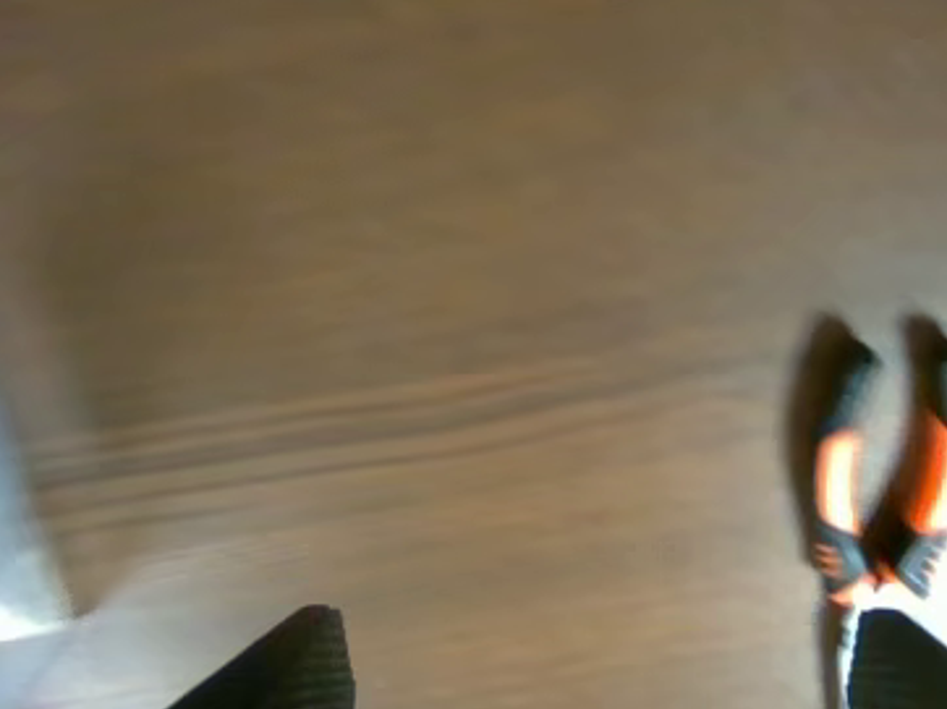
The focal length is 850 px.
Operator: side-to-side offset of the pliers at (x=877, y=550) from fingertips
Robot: 3.9 inches right.
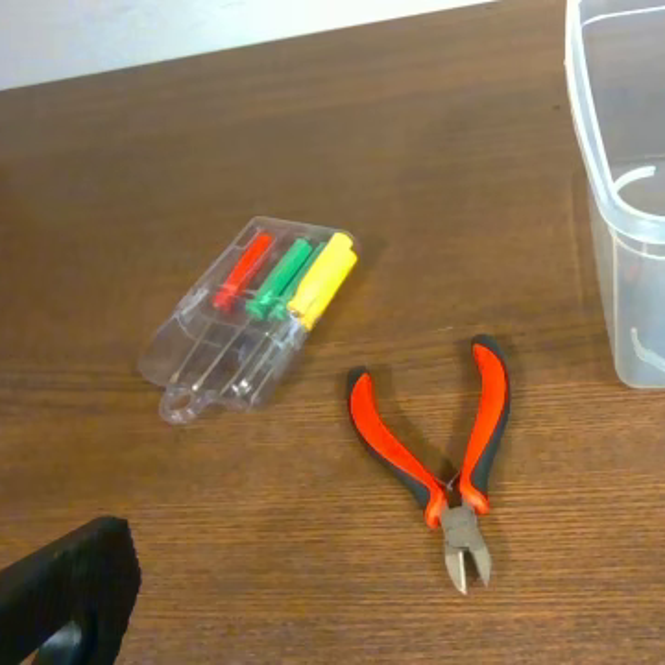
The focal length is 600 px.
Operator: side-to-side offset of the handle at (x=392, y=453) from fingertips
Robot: 0.5 inches left.
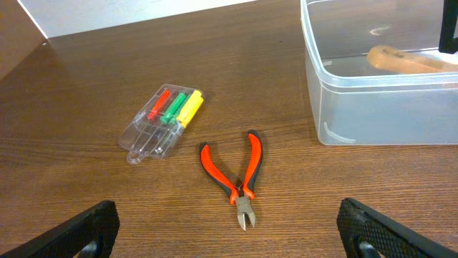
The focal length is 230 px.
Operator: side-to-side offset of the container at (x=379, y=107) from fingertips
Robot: 4.7 inches right.
